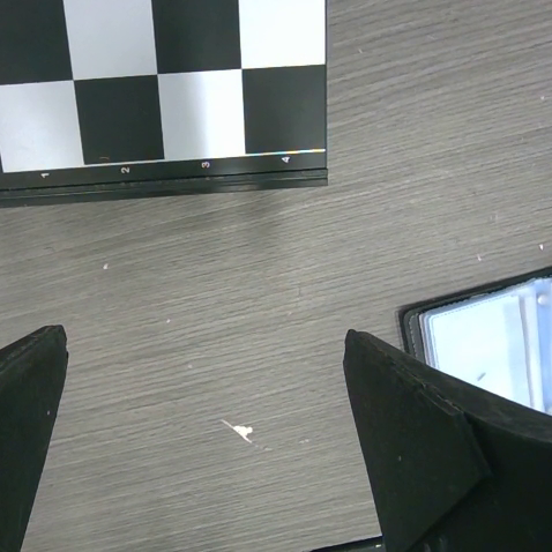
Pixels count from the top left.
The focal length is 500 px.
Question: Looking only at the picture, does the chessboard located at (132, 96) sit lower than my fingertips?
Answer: No

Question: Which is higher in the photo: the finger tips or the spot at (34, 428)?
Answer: The finger tips

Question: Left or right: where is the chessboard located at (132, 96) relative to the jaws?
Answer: Left

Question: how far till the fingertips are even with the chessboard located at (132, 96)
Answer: 113 millimetres

